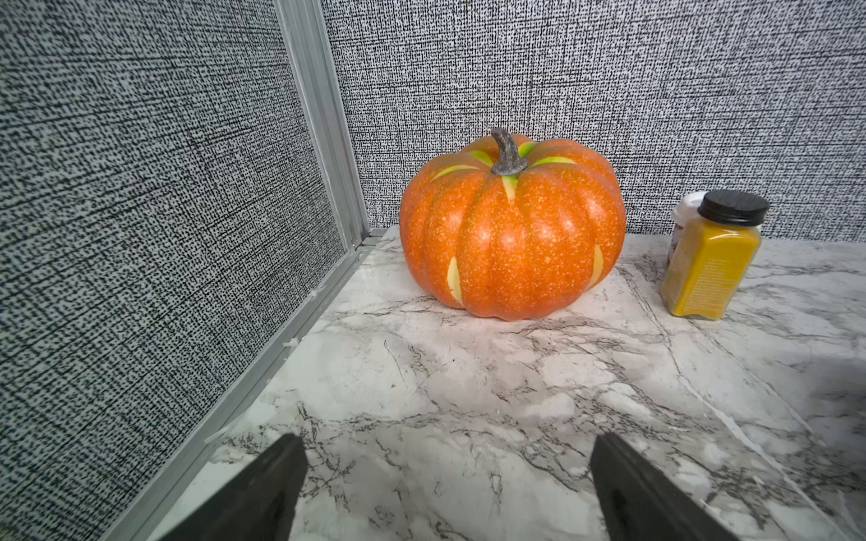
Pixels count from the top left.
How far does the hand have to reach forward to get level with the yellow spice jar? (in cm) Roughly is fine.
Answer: Estimated 17 centimetres.
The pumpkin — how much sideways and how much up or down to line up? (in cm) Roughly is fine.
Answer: Move 5 centimetres right and 3 centimetres up.
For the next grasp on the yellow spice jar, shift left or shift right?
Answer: I'm going with right.
